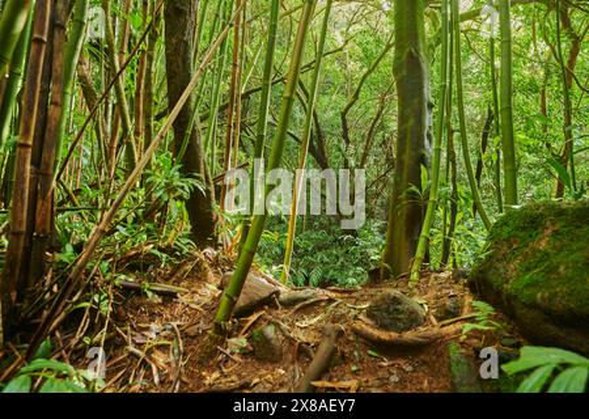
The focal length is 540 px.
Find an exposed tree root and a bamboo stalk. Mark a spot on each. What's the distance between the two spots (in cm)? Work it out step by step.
Exposed tree root: pixel (399, 337), depth ≈ 280.9 cm
Bamboo stalk: pixel (121, 199), depth ≈ 261.0 cm
Offset in the image plane ≈ 156.0 cm
Depth offset = 280.9 - 261.0 = 19.9 cm
Distance = √(offset in the image plane² + depth offset²) = √(156.0² + 19.9²) = 157.3 cm
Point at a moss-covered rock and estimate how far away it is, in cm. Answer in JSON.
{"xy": [395, 312], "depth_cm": 298.2}
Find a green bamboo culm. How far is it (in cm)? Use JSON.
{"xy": [496, 121], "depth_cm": 396.8}
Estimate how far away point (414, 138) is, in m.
4.025
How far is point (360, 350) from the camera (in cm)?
283.7
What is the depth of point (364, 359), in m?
2.788
